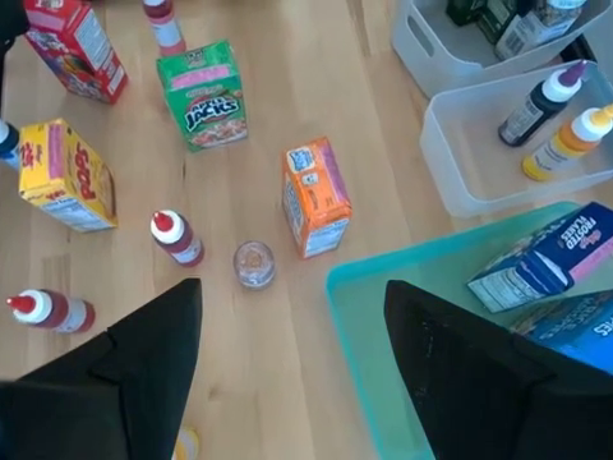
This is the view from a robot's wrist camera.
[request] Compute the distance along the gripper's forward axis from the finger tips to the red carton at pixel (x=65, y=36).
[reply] 36.5 centimeters.
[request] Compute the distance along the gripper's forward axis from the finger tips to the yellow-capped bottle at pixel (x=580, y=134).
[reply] 29.1 centimeters.
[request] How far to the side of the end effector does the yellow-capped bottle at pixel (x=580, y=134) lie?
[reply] Right by 28.7 centimeters.
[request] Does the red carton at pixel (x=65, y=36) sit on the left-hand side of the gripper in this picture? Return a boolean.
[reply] True
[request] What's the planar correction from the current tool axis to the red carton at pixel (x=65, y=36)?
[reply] Left by 20.7 centimeters, up by 9.0 centimeters.
